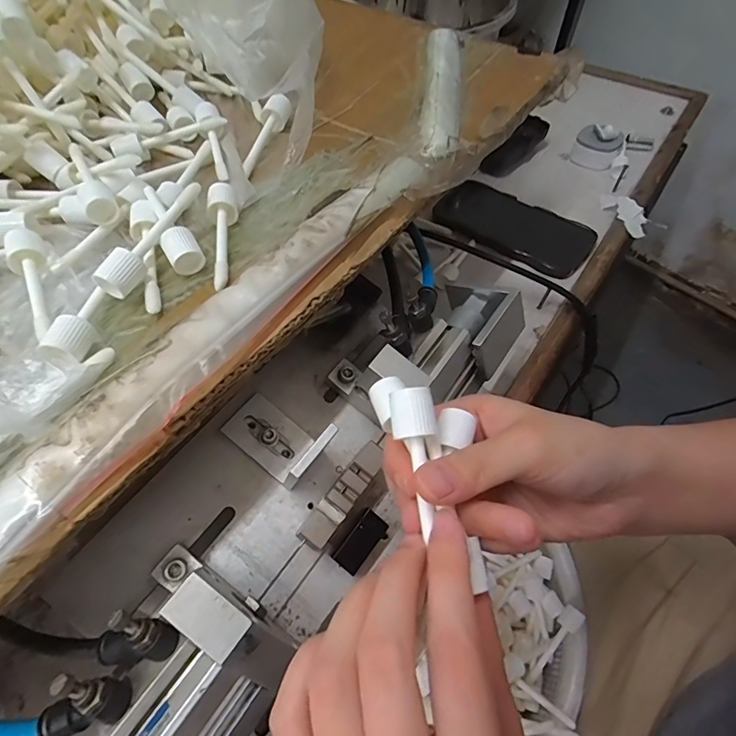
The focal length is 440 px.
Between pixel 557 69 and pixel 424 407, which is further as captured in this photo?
pixel 557 69

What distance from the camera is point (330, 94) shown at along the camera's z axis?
365mm

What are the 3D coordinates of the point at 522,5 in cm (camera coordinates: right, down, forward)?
(44.7, -104.8, 126.4)

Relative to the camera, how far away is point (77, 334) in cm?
20.6

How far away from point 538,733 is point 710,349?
1338 mm

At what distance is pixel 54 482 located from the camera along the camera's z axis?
0.175 m

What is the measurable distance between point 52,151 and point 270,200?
0.150 metres

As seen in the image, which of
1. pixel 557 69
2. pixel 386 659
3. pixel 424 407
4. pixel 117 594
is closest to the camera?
pixel 386 659

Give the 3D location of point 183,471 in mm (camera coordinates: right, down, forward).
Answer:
(-116, 66, 276)

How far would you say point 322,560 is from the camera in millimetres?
275

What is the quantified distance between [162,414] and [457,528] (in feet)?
0.426

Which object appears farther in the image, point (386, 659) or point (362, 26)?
point (362, 26)

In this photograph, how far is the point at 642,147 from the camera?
1.879ft

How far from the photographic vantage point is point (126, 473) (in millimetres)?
187

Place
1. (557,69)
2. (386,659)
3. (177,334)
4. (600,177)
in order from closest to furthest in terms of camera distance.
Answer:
1. (386,659)
2. (177,334)
3. (557,69)
4. (600,177)

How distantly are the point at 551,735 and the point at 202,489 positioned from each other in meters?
0.359

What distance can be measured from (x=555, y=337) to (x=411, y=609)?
0.318m

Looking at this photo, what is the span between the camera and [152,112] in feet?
1.083

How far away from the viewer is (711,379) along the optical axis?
1291mm

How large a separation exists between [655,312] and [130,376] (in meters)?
1.592

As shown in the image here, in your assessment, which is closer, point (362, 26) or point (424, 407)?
point (424, 407)

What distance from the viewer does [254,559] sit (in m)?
0.266

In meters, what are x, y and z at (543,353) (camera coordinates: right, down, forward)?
(0.154, -0.013, 0.383)
